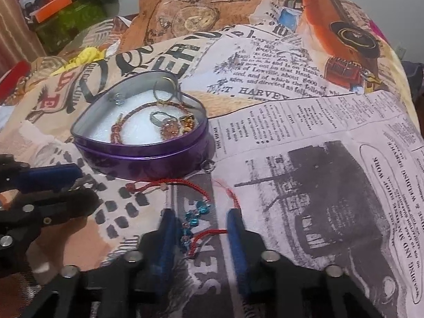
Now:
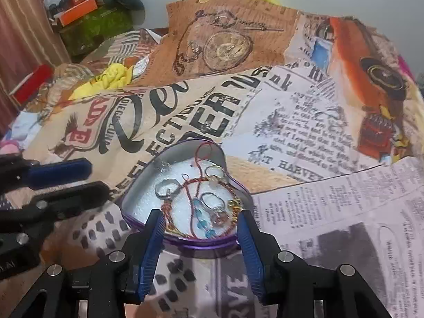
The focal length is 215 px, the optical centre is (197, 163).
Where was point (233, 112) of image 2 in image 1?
[193, 57]
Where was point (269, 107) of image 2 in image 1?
[229, 51]
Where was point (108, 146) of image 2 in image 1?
[75, 106]
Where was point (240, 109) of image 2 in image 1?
[200, 54]
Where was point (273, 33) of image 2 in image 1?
[240, 3]
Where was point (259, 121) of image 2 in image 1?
[219, 62]
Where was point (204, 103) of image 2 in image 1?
[165, 53]
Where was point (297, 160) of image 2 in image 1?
[259, 85]
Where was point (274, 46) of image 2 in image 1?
[240, 12]
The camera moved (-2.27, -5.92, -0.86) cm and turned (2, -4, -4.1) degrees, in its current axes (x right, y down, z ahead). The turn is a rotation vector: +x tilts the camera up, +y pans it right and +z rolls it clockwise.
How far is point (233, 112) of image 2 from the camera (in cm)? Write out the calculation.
Match in image 1: (193, 57)
Lens distortion: too large to triangulate
Depth ≈ 25.4 cm
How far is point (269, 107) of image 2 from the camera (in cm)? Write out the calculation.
Match in image 1: (229, 51)
Lens distortion: too large to triangulate
Depth ≈ 25.1 cm
